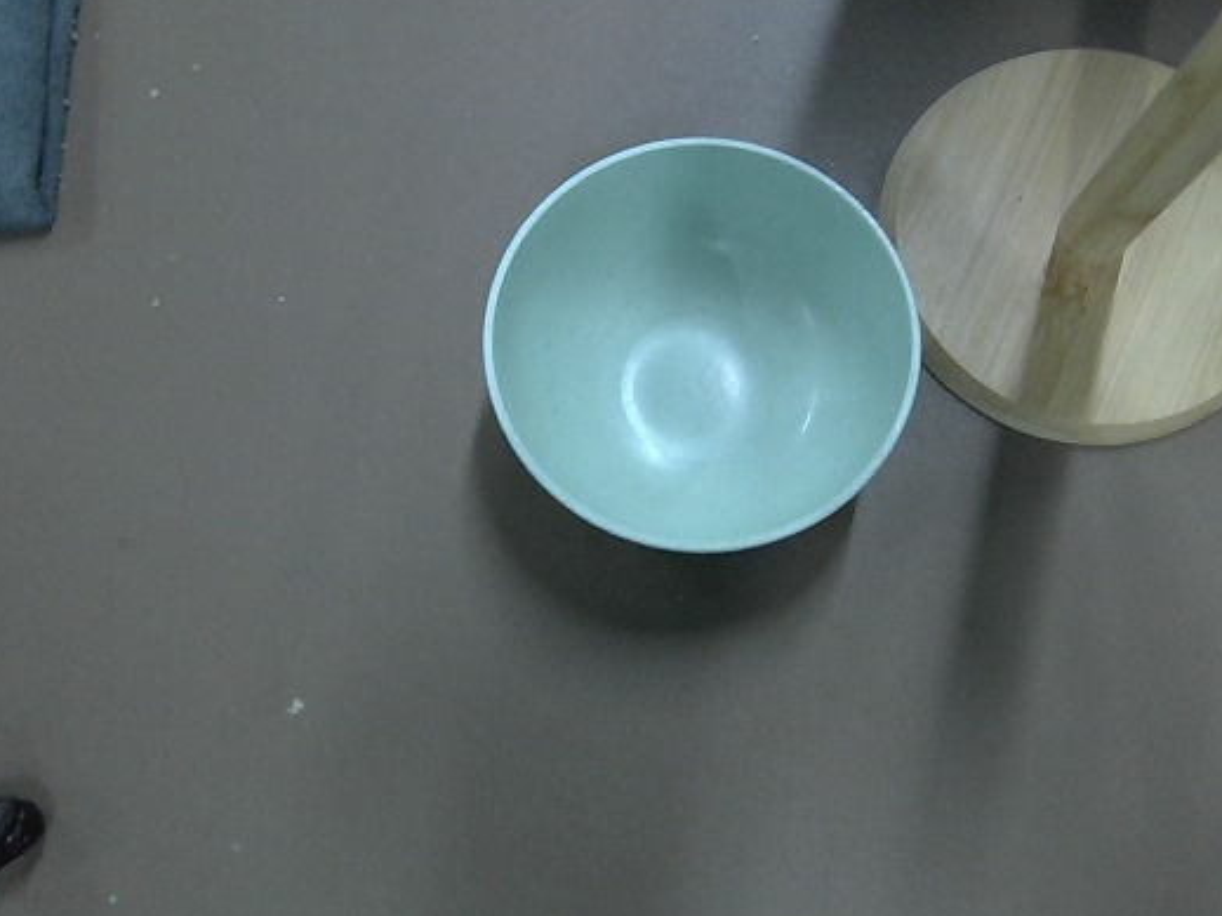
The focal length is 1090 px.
| object width the green bowl | 5 in |
| depth to the green bowl | 15 in |
